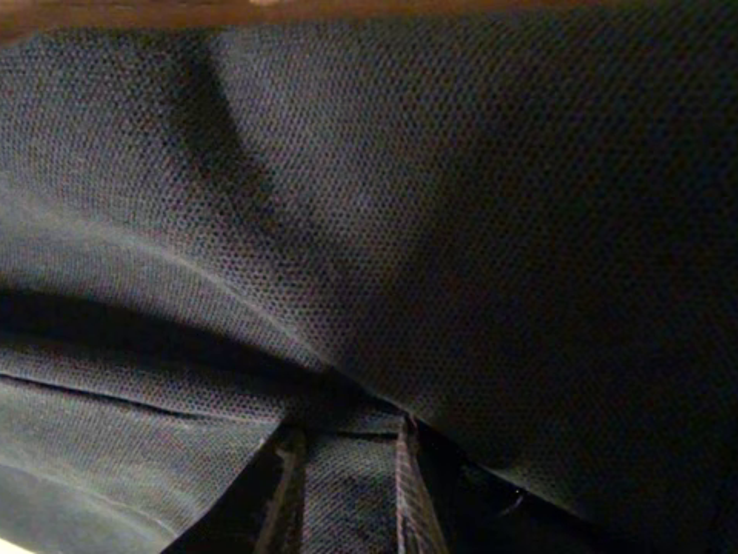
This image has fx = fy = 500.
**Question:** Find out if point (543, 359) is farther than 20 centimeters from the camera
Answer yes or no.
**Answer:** no

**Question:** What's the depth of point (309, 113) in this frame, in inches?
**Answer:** 2.7 inches

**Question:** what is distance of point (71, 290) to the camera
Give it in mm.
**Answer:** 110 millimeters

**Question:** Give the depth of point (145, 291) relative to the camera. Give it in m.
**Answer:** 0.102 meters

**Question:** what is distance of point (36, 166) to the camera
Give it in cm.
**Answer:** 8.9 centimeters

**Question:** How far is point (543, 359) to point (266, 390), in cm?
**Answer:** 5.0 centimeters

